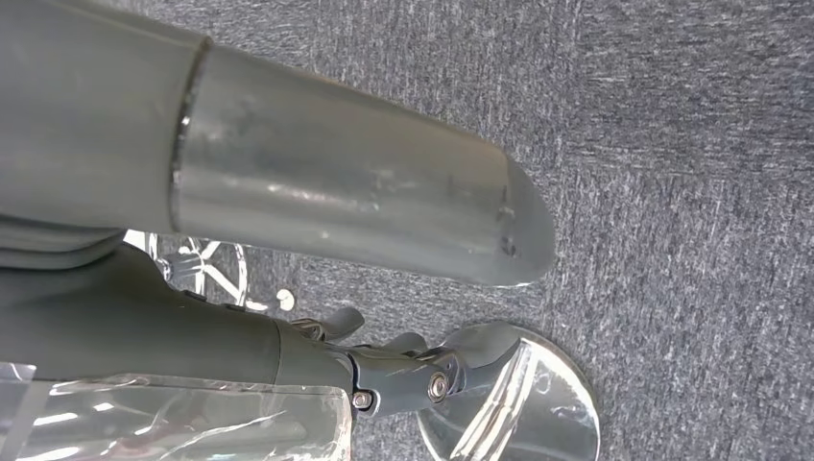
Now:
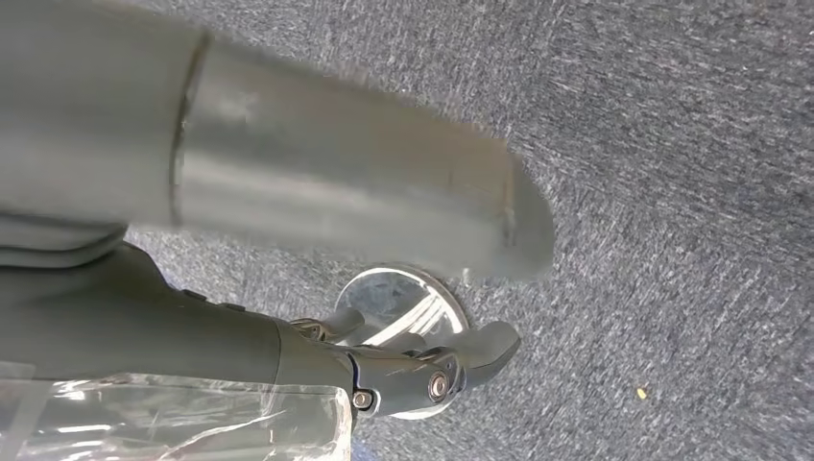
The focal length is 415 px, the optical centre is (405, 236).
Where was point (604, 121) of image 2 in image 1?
[666, 100]
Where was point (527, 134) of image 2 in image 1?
[582, 141]
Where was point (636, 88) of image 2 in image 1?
[692, 55]
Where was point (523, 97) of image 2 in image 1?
[565, 104]
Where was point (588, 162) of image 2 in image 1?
[664, 148]
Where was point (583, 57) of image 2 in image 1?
[618, 43]
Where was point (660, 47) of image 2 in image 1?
[704, 6]
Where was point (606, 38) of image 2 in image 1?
[638, 18]
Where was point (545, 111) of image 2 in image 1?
[595, 111]
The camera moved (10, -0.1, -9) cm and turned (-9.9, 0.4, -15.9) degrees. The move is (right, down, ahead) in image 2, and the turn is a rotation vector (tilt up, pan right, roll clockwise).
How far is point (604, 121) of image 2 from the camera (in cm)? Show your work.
Same point in image 1: (666, 100)
Lens distortion: small
Without the rotation = (666, 100) rotated by (9.9, -0.4, 15.9) degrees = (716, 100)
Disparity in x = 716 - 604 = 112 px
Pixels from centre = 716 - 405 = 311 px
Depth = (focal length * move right - pixels from centre * move ahead) / disparity = (415 * 10 - 311 * (-9)) / 112 = (4150 - (-2799)) / 112 = 6949 / 112 = 62.0 cm
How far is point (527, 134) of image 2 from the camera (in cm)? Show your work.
Same point in image 1: (582, 141)
Lens distortion: small
Without the rotation = (582, 141) rotated by (9.9, -0.4, 15.9) degrees = (617, 119)
Disparity in x = 617 - 527 = 90 px
Pixels from centre = 617 - 405 = 212 px
Depth = (focal length * move right - pixels from centre * move ahead) / disparity = (415 * 10 - 212 * (-9)) / 90 = (4150 - (-1908)) / 90 = 6058 / 90 = 67.3 cm
